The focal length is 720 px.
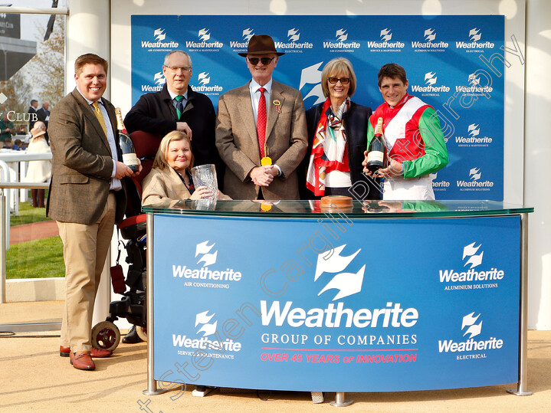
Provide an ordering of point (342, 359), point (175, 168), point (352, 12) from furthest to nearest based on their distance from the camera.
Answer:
1. point (352, 12)
2. point (175, 168)
3. point (342, 359)

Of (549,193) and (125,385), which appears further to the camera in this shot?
(549,193)

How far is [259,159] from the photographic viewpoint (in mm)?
5628

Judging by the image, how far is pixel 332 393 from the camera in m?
4.35

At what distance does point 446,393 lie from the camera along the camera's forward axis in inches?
174

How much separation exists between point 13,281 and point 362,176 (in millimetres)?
3663

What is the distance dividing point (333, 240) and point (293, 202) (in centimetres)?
64

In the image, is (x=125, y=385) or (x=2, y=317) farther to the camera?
(x=2, y=317)

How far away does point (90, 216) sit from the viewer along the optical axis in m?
4.98

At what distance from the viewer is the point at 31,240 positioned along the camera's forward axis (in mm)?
6973

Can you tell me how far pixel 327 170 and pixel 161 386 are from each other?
2.10 meters

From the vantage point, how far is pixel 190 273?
415 cm

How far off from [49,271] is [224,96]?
2.70 m

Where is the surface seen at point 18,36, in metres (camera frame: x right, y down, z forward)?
(-2.32, -1.54, 6.45)

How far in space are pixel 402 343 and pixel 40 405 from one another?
2121 millimetres

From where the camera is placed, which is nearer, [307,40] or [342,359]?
[342,359]

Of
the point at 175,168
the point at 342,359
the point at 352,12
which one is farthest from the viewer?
the point at 352,12

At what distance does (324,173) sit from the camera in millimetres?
5568

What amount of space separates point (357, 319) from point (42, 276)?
406 cm

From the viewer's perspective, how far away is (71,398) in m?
4.28

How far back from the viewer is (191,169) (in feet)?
16.8

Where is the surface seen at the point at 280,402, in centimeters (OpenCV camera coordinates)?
(3, 116, 425)

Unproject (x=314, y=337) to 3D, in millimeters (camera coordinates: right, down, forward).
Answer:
(221, 743, 4056)
